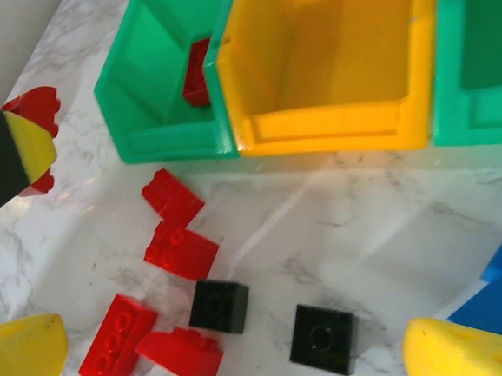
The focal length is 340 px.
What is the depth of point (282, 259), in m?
0.235
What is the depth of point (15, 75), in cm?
60.8
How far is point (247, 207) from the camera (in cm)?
26.3
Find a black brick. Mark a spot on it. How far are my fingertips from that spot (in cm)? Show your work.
Where the fingertips would meet: at (234, 334), depth ≈ 9.3 cm
Black brick: at (218, 305), depth ≈ 22.2 cm
Forward = object depth - fingertip depth = 22.2 - 9.3 = 12.9 cm
Right of the fingertips ≈ -1.0 cm
Down from the fingertips ≈ 3.1 cm
Straight-line distance = sqrt(forward^2 + right^2 + down^2) = sqrt(12.9^2 + (-1.0)^2 + 3.1^2) = 13.3 cm
